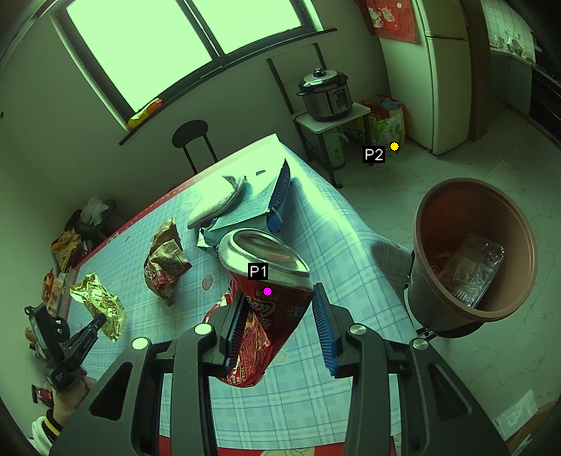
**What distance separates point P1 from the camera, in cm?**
Maybe 9 centimeters.

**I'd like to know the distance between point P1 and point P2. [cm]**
About 160 centimeters.

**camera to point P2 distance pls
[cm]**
About 129 centimeters.

